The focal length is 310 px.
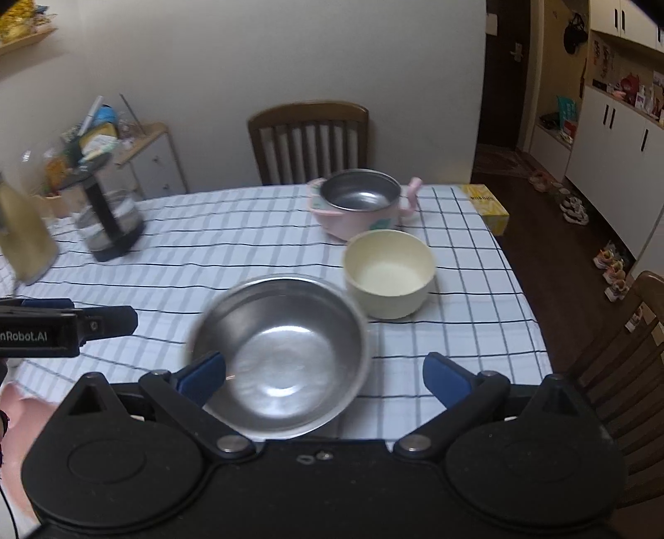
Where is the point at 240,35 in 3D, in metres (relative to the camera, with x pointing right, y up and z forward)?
(-0.316, 0.911, 0.838)

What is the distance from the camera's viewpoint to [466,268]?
42.1 cm

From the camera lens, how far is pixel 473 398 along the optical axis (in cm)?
7.3

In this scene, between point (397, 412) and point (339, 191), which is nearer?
point (397, 412)

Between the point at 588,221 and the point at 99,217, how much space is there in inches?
105.71

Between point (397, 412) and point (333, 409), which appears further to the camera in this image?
point (397, 412)

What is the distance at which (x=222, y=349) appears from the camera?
33.8 centimetres

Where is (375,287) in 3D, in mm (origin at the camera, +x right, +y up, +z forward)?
(65, -7, 407)

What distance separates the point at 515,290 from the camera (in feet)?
1.254

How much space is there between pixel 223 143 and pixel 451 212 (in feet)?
3.433

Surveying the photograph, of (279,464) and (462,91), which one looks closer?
(279,464)

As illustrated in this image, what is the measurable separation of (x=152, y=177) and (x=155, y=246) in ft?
2.442

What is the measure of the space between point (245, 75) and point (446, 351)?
3.822ft

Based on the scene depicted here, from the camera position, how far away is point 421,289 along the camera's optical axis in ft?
1.078

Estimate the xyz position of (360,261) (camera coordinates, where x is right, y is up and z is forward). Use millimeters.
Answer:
(45, 28, 406)

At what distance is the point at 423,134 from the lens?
110.6 cm

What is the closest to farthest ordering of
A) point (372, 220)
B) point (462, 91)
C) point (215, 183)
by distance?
point (372, 220)
point (462, 91)
point (215, 183)

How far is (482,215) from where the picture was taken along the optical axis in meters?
1.088

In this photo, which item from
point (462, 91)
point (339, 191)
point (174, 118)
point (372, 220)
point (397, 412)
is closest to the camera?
point (397, 412)

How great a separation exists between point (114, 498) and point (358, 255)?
1.251 feet

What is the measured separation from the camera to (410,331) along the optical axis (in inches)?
14.05

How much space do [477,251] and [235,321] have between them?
0.369m

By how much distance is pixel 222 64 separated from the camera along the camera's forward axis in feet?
3.021
